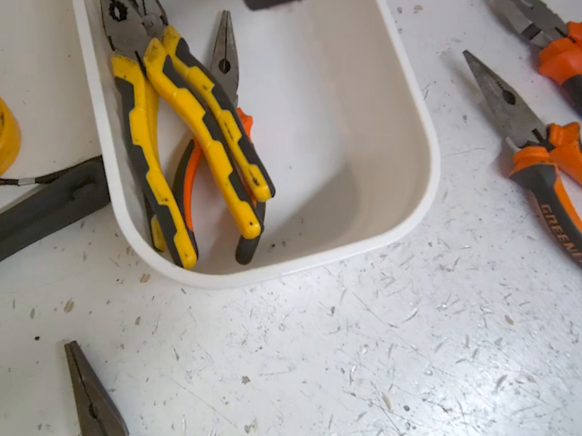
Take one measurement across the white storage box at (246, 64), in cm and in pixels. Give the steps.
True span ≈ 16.4 cm
Edge pixels: (91, 96), (397, 34)
Span in pixels = √((397 - 91)² + (96 - 34)²) = 312 px
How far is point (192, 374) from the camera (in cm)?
23.5
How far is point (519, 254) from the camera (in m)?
0.27
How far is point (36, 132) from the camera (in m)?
0.26
